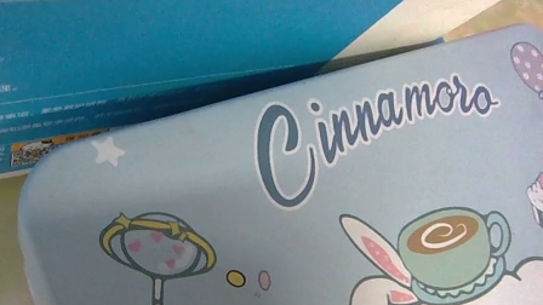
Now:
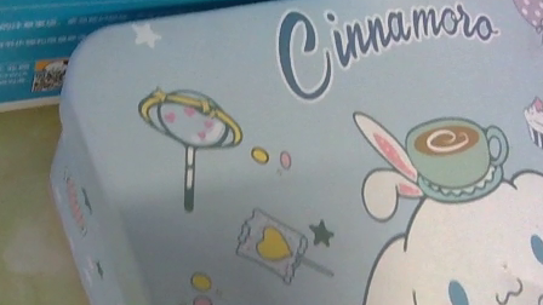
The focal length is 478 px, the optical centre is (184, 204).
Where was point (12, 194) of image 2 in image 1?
out of view
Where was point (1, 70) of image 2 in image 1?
out of view
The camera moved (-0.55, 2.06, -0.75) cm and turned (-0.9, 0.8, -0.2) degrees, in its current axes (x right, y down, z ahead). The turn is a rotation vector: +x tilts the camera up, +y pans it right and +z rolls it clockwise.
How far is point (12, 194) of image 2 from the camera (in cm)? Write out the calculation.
In image 1: out of view, so can't triangulate
Estimated depth ~ 15.6 cm
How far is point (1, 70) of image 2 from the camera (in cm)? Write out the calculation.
In image 1: out of view, so can't triangulate
Estimated depth ~ 12.3 cm
